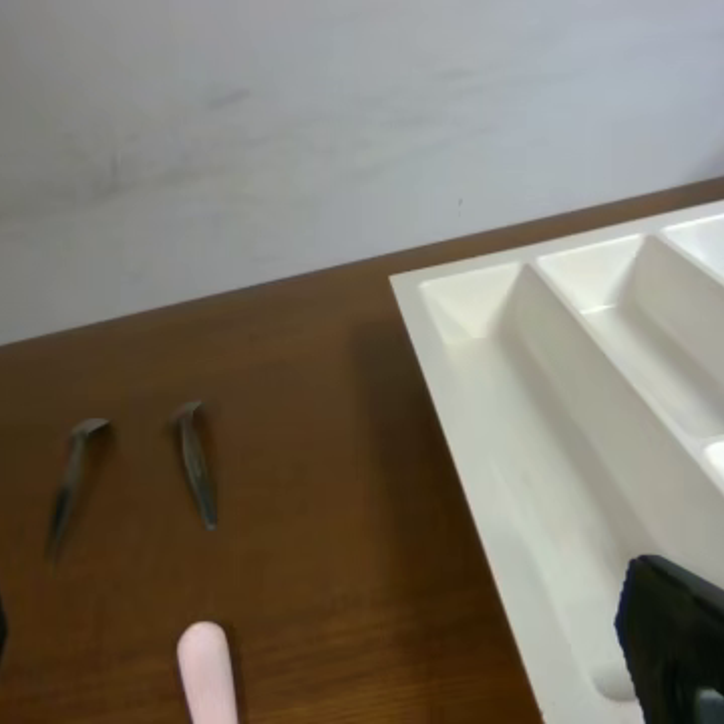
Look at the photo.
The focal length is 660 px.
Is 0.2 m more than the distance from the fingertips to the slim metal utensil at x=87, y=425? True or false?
False
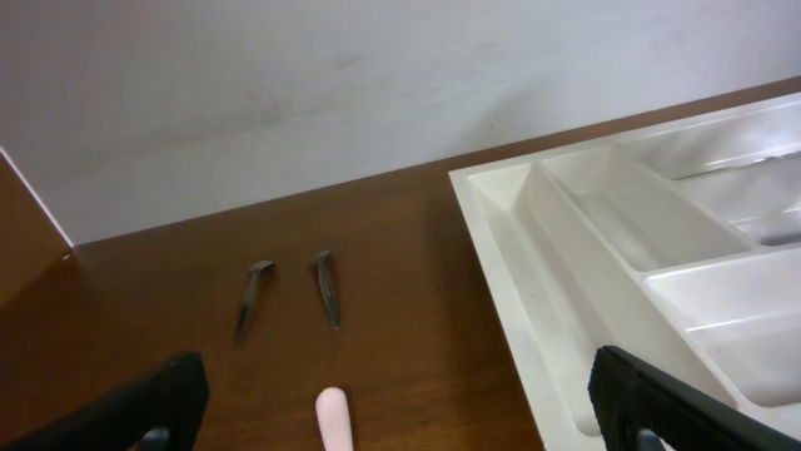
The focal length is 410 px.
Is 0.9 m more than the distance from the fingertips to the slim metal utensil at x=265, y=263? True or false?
True
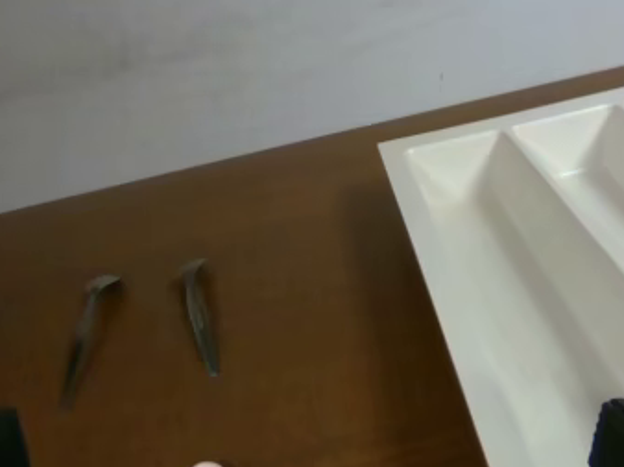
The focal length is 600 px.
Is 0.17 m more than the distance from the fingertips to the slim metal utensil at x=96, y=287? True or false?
False
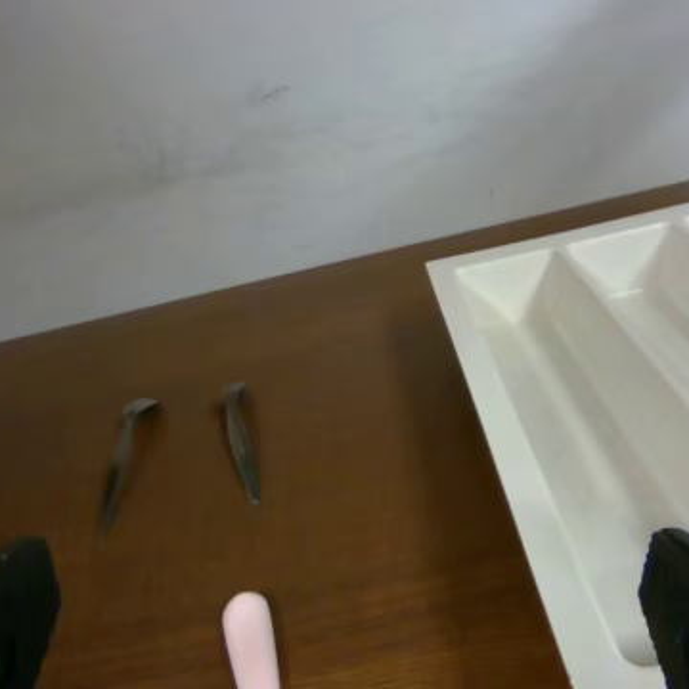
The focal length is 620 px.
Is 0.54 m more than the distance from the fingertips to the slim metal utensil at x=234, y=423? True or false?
True
